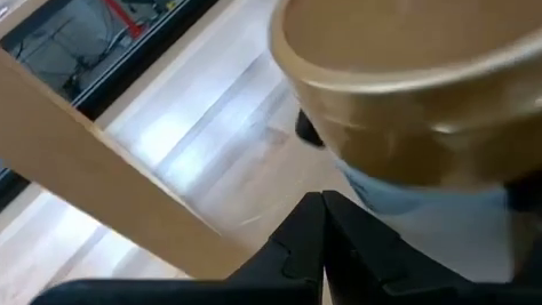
In this picture, how far from the camera is pixel (349, 24)? Round it. Tell me briefly.
Close to 5 inches.
Pixel (245, 278) and pixel (317, 190): which one is nearer to the camera? Answer in a sentence.
Pixel (245, 278) is closer.
Estimate the camera's range to pixel (125, 129). Round it. Tell me briefly.
Around 13 inches.
distance pixel (221, 157) and pixel (32, 5)
Round it. Tell me briefly.
32 inches or so.
How much distance separates the camera from pixel (32, 5)? Round it. Tell me briefly.
Roughly 32 inches from the viewpoint.
